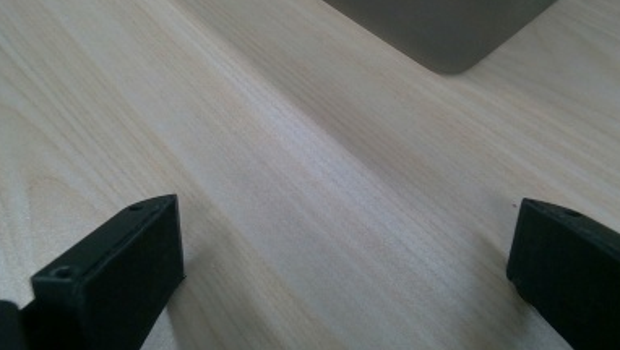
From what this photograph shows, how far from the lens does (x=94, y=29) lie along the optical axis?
0.476 feet

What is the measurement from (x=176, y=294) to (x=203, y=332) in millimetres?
13

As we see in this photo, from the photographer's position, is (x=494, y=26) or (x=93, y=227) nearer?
(x=93, y=227)

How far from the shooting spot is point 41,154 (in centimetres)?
11.6

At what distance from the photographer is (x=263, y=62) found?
13.5 cm

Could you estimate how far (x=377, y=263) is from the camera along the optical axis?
0.098 m

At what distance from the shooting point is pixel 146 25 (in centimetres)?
14.6

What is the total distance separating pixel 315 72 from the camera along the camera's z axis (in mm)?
133

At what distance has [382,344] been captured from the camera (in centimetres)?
8.8

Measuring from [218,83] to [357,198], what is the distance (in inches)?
2.65

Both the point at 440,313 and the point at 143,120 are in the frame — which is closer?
the point at 440,313

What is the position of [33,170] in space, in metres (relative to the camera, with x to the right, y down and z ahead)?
(-0.089, -0.001, 0.113)

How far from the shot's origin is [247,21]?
14.7 centimetres

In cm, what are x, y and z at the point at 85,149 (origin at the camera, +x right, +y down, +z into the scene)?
(-7.5, -0.8, 11.7)

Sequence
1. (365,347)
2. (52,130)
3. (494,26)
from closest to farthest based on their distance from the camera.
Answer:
(365,347) → (52,130) → (494,26)

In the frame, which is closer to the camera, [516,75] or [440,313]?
[440,313]

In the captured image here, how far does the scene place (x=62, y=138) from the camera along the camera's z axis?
0.119 m

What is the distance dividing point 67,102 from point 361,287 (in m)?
0.120

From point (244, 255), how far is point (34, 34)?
13.1 centimetres

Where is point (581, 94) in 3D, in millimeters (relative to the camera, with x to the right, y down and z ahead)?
(99, -29, 128)

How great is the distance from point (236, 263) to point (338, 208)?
0.111ft

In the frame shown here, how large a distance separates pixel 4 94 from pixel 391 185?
142 millimetres

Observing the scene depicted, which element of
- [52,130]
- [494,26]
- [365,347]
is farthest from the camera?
[494,26]
